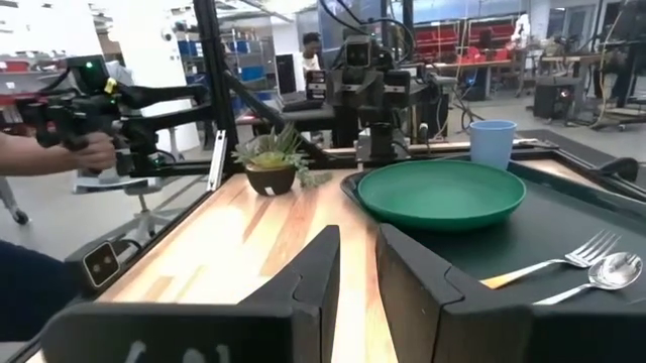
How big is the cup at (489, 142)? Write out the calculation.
True span ~ 8.4 cm
Endpoints: (485, 164), (494, 120)
Apparent span = sqrt((494 - 485)**2 + (164 - 120)**2) = 45 px
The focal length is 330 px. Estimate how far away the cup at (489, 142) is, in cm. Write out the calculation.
Distance = focal length * true span / apparent span = 330 * 8.4 / 45 = 61.6 cm
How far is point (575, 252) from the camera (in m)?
0.396
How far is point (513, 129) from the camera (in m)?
0.576
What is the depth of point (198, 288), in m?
0.390
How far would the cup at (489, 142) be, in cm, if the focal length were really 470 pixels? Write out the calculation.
Distance = focal length * true span / apparent span = 470 * 8.4 / 45 = 87.7 cm
